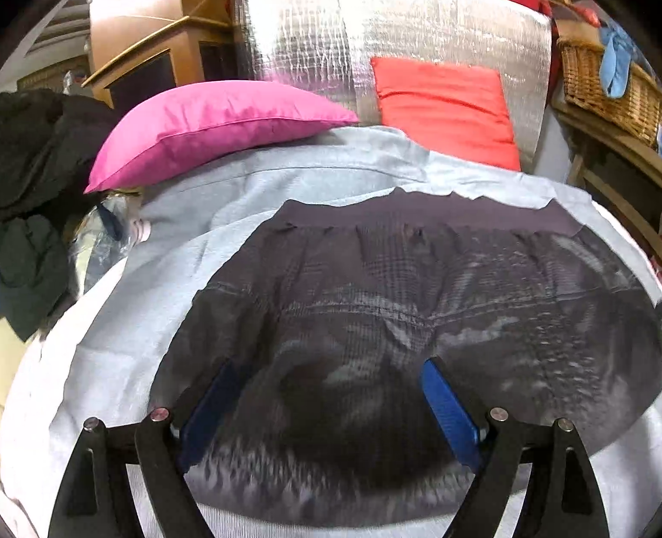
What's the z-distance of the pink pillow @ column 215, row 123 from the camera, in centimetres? approx. 28 cm
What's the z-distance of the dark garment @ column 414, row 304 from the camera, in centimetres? approx. 17 cm
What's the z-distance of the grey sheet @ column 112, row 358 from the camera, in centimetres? approx. 20 cm
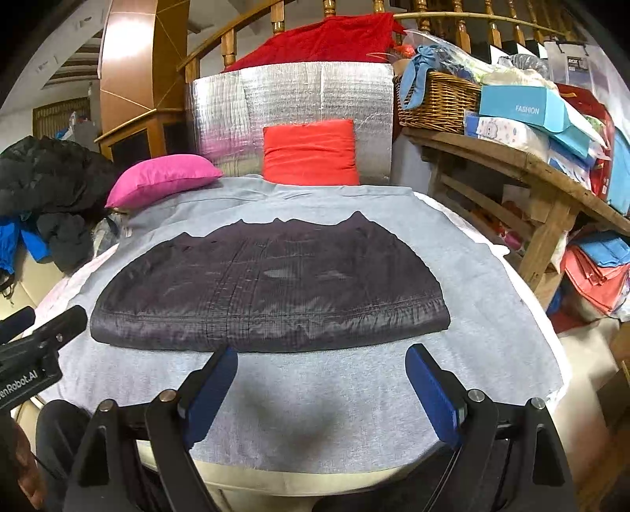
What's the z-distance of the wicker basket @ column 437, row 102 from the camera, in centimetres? approx. 54 cm
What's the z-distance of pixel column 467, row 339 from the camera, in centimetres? approx. 29 cm
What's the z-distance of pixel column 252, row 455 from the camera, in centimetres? approx. 17 cm
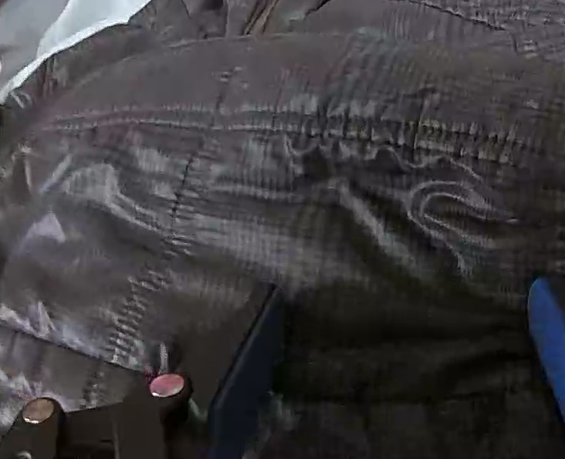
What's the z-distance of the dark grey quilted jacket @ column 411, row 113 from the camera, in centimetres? approx. 12 cm
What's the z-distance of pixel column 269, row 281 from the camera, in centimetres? approx. 12 cm
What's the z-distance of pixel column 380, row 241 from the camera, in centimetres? approx. 12 cm
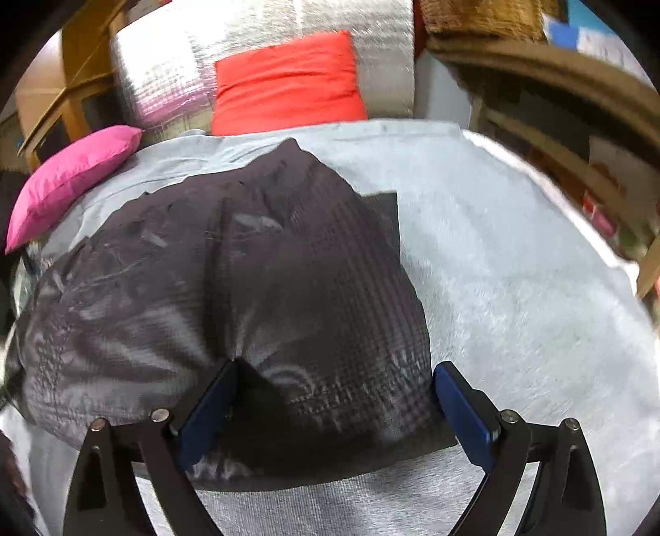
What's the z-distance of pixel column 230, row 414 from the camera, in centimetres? approx. 9 cm
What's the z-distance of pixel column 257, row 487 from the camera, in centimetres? approx. 8 cm
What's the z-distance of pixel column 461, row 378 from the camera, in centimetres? approx. 9 cm
